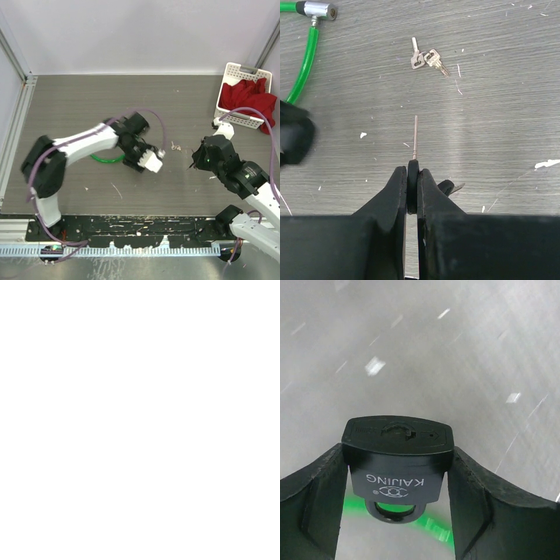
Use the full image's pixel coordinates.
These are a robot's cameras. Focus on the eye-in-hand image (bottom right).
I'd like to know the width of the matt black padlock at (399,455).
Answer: 1.9in.
